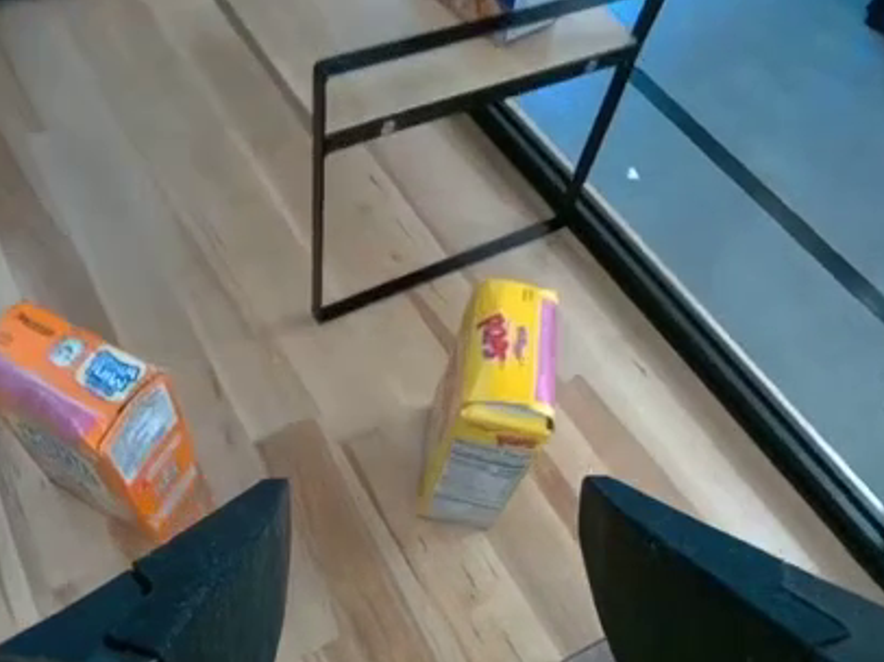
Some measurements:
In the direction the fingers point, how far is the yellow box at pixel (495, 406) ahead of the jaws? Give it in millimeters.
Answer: Something like 171 mm.
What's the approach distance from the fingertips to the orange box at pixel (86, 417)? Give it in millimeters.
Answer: The orange box at pixel (86, 417) is 152 mm ahead.
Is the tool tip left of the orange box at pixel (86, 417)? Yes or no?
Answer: No.
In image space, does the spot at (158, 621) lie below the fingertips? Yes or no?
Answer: Yes.
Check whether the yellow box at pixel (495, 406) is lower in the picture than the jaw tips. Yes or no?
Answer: No.
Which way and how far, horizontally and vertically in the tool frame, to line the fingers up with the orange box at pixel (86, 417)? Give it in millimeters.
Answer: The alignment correction needed for the orange box at pixel (86, 417) in the gripper's own frame is 123 mm to the left and 51 mm down.
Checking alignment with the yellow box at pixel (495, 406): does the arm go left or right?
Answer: Looks like right.
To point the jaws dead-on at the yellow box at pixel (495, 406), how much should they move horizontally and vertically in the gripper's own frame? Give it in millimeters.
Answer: To line the gripper up with the yellow box at pixel (495, 406) in its own frame, it should move 37 mm to the right and 54 mm down.
